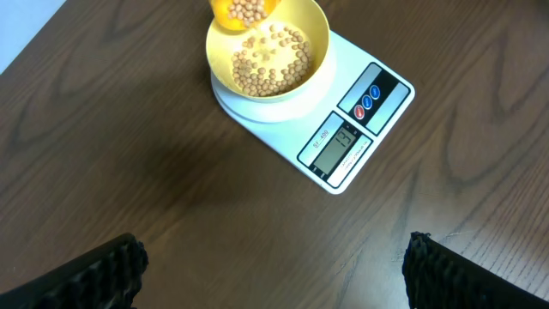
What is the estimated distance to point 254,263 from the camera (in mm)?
301

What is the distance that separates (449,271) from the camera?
0.240ft

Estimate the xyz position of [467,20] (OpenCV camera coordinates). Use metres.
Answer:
(0.232, -0.162, 0.333)

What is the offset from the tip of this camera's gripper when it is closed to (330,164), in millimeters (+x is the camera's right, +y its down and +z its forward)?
(59, -23, 202)

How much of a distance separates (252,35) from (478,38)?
26.6 centimetres

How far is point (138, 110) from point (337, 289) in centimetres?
31.8

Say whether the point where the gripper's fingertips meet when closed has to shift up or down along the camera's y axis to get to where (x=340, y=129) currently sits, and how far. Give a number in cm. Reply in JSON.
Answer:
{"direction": "up", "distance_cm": 6.1}

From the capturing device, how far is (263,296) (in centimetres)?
29.3

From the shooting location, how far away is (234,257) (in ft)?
1.00

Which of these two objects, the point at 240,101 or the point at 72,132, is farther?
the point at 72,132

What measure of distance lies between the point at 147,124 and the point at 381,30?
31.4cm

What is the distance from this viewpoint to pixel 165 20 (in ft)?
1.25

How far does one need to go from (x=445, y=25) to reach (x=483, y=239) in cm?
25.0

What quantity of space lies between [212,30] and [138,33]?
0.17 metres

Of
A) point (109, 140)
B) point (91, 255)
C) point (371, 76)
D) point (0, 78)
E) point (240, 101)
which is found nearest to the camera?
point (91, 255)

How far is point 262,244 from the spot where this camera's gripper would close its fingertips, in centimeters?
21.9

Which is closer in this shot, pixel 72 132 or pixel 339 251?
pixel 339 251

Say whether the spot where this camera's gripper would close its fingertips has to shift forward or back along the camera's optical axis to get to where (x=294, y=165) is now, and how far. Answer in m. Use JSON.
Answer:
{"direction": "forward", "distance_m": 0.203}

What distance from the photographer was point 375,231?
0.29 metres

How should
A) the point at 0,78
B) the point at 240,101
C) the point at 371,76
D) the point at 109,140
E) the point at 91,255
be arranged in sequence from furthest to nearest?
the point at 0,78 > the point at 109,140 > the point at 371,76 > the point at 240,101 > the point at 91,255

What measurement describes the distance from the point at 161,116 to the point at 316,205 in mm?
221

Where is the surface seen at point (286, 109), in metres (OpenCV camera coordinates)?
(0.010, -0.047, 0.291)

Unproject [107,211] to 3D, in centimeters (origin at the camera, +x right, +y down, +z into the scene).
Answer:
(-20.3, 6.8, 33.2)

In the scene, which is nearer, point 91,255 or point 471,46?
point 91,255

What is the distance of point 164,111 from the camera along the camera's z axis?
0.35 meters

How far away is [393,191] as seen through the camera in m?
0.30

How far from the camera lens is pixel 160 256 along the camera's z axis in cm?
31.4
